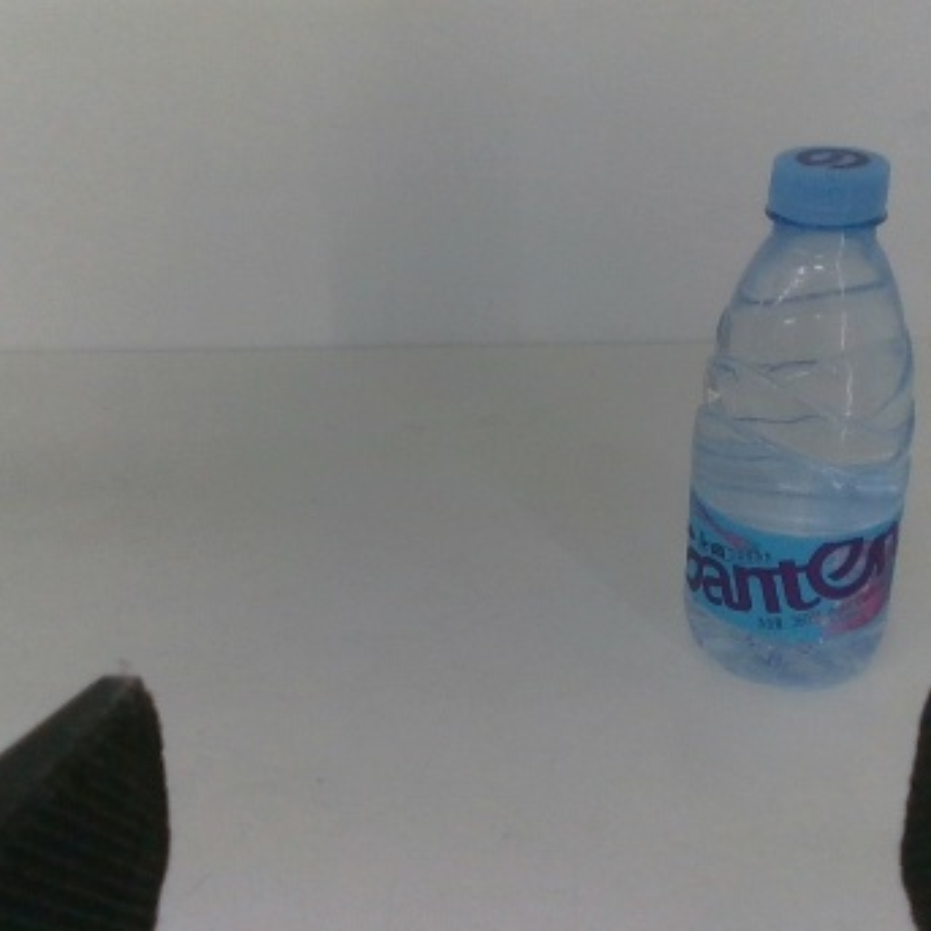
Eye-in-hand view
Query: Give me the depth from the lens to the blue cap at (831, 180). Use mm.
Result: 335
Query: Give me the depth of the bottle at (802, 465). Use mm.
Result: 365
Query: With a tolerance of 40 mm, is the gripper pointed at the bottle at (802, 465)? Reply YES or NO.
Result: NO
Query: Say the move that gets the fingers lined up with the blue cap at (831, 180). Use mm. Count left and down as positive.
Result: (-91, -25)
